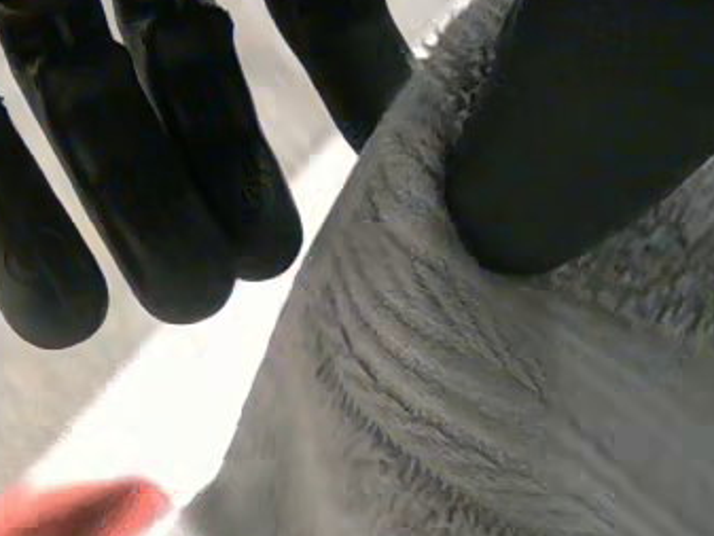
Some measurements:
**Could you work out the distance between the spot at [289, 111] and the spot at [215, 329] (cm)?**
21.8 cm.

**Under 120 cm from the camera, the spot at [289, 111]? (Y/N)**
Y.

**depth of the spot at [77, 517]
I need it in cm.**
44.4 cm.

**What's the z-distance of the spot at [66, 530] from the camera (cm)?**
44.4 cm.

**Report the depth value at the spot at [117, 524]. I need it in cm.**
45.4 cm.

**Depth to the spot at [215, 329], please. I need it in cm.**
61.1 cm.

